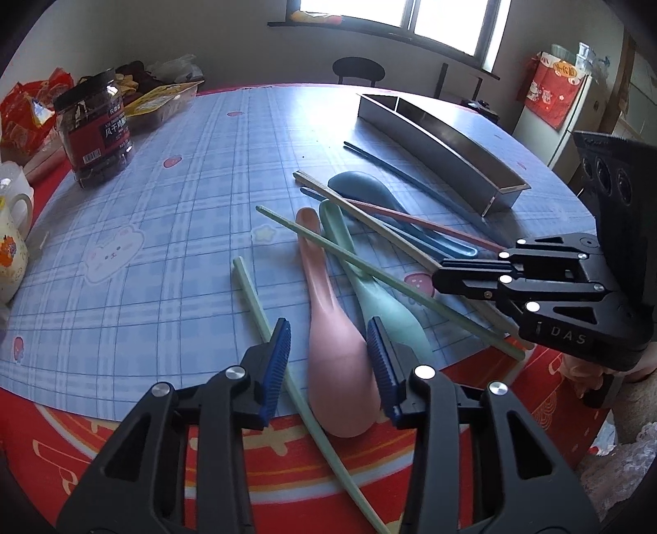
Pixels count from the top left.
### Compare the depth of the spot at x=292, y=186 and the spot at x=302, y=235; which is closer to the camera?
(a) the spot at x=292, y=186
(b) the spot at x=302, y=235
b

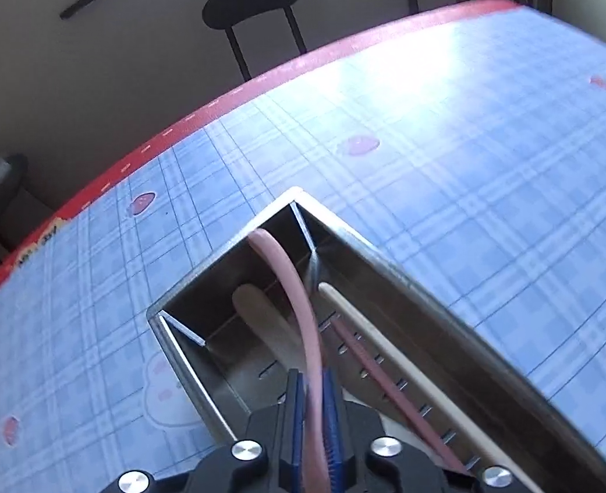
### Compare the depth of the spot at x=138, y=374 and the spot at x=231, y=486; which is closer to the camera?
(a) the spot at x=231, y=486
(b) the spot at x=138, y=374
a

